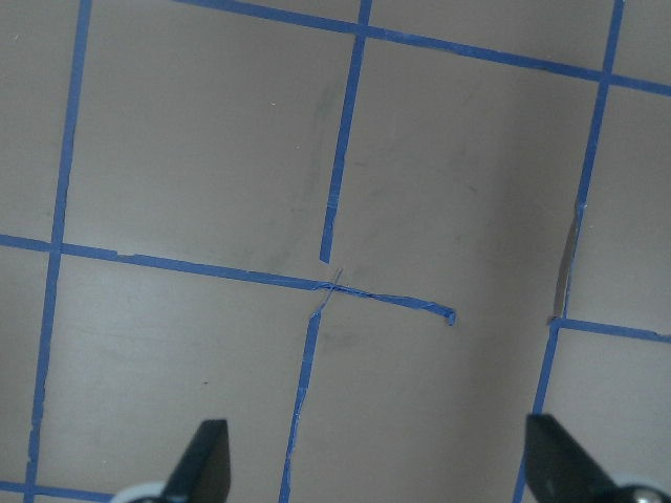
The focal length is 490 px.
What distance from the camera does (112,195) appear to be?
17.54 inches

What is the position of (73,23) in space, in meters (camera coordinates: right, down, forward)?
(-0.232, -0.201, 0.427)

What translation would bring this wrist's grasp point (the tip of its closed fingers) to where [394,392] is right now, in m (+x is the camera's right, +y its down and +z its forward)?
(0.045, 0.082, 0.324)

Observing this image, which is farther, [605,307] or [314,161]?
[605,307]

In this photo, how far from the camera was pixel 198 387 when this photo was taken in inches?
18.58

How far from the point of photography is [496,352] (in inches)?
19.12

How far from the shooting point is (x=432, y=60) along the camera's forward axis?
1.474 ft

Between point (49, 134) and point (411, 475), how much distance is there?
0.474m

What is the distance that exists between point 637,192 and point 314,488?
1.428 ft

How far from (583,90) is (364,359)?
332 millimetres

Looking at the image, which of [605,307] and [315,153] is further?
[605,307]

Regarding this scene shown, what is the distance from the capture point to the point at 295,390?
0.477m

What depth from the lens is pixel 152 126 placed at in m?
0.441

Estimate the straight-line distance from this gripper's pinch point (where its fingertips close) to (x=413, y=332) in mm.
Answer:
325

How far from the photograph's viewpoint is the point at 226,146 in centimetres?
44.7

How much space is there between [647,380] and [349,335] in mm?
312

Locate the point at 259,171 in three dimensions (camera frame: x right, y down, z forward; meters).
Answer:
(-0.072, -0.074, 0.451)

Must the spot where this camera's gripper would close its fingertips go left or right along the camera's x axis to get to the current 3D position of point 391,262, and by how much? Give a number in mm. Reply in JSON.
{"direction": "right", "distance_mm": 40}

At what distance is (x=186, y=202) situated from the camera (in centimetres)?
45.1

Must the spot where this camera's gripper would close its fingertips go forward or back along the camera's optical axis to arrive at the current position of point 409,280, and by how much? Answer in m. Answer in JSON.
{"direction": "forward", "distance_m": 0.311}

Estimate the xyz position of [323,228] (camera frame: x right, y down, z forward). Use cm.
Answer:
(-1.4, -2.1, 46.1)

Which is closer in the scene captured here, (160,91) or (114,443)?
(160,91)

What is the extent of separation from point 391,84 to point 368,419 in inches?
12.76

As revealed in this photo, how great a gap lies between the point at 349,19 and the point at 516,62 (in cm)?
16.0

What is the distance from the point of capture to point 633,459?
20.02 inches
